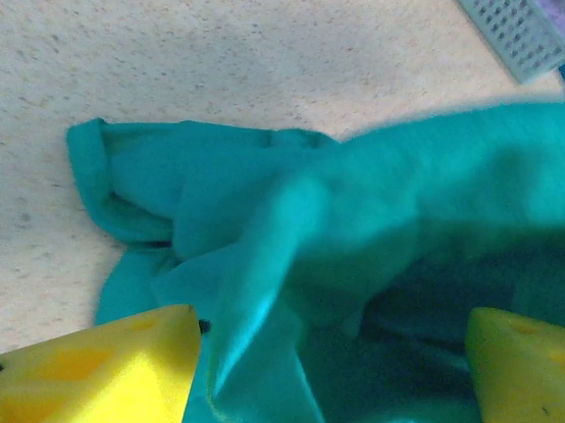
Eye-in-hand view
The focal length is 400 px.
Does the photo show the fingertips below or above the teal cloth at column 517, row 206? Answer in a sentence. In the photo, the fingertips are below the teal cloth at column 517, row 206.
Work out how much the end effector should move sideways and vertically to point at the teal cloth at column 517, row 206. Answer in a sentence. The move is 3.2 centimeters right and 3.8 centimeters up.
